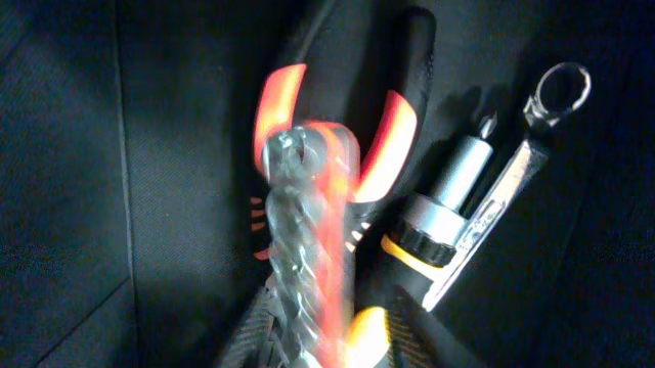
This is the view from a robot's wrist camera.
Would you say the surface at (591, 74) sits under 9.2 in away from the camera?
yes

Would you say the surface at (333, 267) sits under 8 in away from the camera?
yes

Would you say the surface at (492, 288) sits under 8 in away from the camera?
yes

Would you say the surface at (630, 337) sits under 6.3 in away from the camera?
yes

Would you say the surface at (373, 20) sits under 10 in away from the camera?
yes

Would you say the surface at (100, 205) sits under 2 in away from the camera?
no

